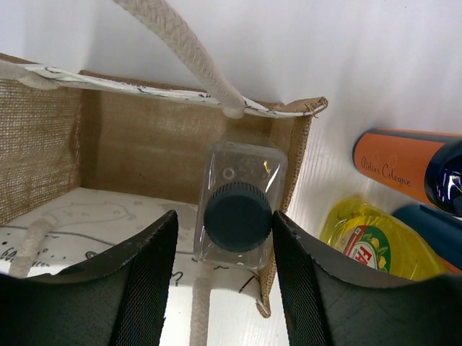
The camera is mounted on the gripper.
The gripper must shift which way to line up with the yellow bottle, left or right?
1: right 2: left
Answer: 1
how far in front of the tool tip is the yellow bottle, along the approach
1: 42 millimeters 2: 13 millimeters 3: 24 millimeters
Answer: 1
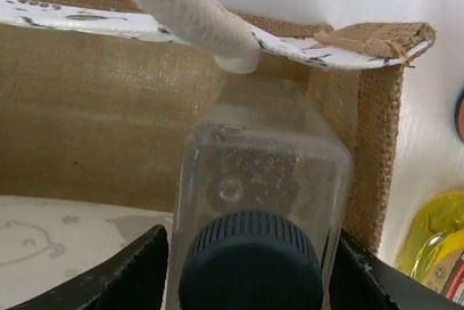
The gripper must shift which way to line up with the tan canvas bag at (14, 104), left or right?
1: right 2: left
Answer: 2
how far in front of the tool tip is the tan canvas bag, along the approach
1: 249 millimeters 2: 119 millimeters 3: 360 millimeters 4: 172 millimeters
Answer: 2
